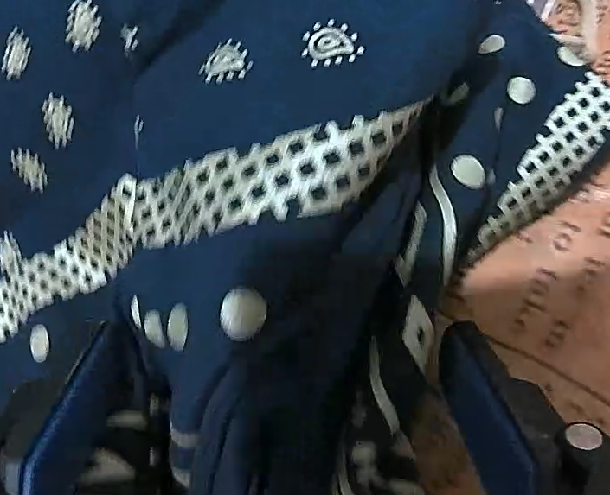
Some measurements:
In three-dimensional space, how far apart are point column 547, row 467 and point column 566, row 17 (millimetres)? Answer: ~134 millimetres
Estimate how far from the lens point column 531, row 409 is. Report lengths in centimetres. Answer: ~8.2 centimetres
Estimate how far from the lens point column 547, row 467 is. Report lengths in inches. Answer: ~2.8 inches
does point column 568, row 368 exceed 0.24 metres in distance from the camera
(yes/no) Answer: No
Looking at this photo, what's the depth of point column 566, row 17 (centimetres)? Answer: ~14.1 centimetres
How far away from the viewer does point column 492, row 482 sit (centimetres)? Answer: ~8.2 centimetres
